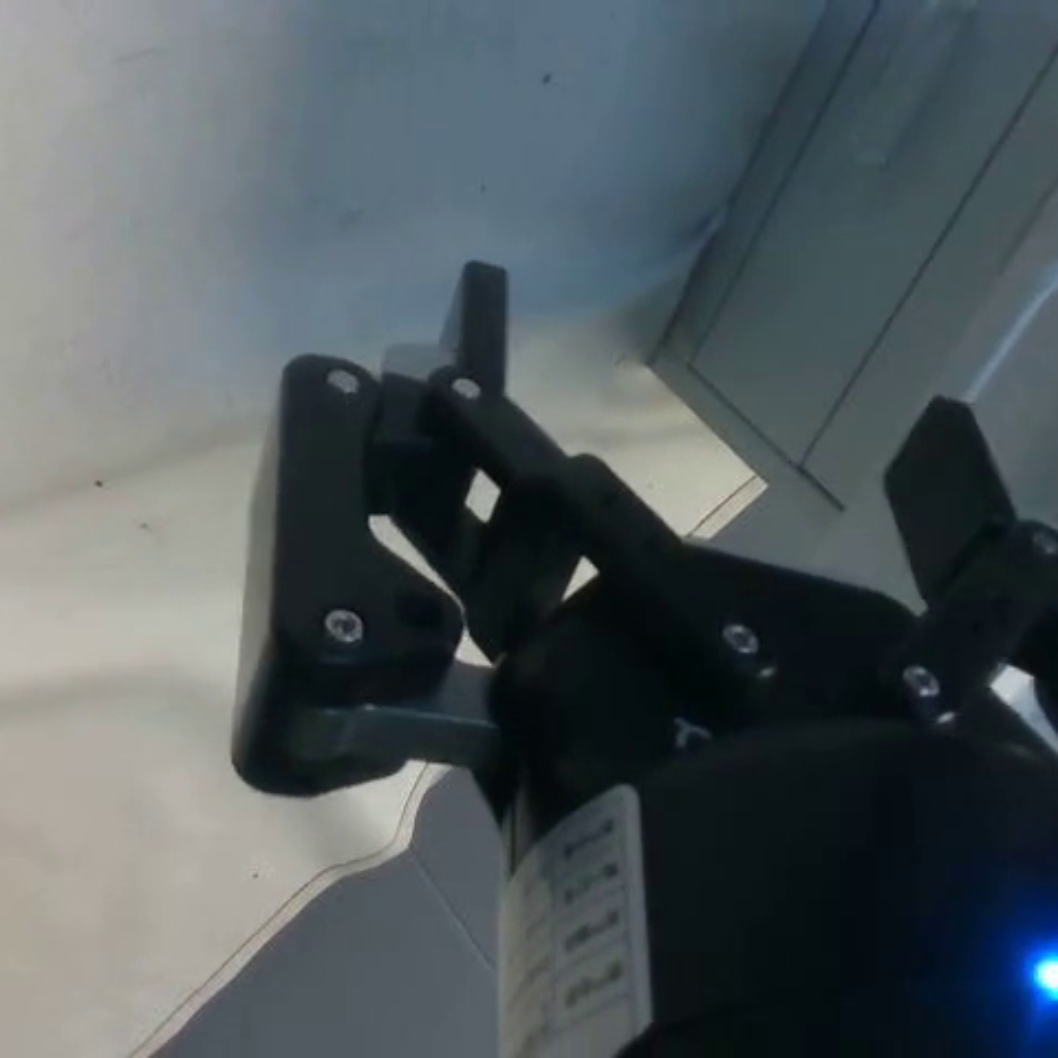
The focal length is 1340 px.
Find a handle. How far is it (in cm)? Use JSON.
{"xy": [911, 76], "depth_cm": 51.3}
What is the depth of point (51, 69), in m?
0.37
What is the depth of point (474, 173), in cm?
48.5
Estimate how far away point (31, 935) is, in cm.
66.4
